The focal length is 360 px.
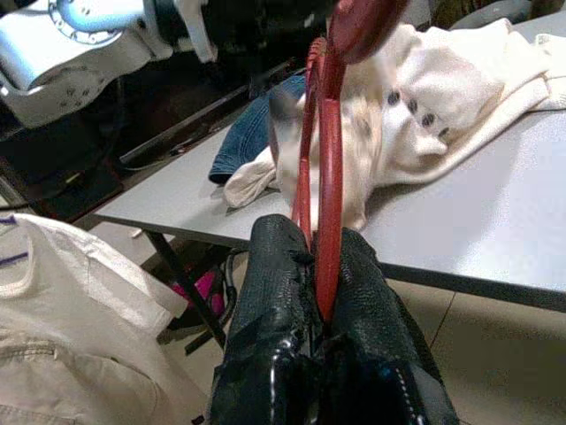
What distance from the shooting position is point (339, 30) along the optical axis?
0.061 m

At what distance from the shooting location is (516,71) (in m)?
0.375

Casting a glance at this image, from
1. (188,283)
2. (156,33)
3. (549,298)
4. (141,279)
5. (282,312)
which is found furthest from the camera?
(188,283)

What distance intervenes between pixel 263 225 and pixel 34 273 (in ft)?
2.056

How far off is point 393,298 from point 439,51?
0.359 m

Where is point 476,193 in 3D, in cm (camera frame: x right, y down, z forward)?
(15.4, -1.3, 28.8)

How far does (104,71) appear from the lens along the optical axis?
0.869ft

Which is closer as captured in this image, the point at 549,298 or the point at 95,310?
the point at 549,298

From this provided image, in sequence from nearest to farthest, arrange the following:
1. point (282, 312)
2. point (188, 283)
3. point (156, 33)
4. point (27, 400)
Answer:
point (282, 312), point (156, 33), point (27, 400), point (188, 283)

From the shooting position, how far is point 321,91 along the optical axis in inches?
2.80

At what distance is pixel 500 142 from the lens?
1.103ft

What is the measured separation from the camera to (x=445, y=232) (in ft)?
0.871

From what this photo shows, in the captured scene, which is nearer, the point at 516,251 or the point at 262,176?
the point at 516,251

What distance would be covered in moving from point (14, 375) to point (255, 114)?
483 mm

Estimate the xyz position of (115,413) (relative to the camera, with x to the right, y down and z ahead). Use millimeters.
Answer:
(-256, 308, 543)

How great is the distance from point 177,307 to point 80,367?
0.517ft

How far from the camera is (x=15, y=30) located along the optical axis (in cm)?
23.4

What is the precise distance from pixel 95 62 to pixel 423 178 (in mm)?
279

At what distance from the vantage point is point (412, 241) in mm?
270

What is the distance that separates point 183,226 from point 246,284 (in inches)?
16.61

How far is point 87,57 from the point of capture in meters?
0.247

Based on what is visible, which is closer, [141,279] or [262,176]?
[262,176]

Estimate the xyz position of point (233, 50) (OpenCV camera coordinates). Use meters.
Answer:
(-0.035, -0.109, 0.246)
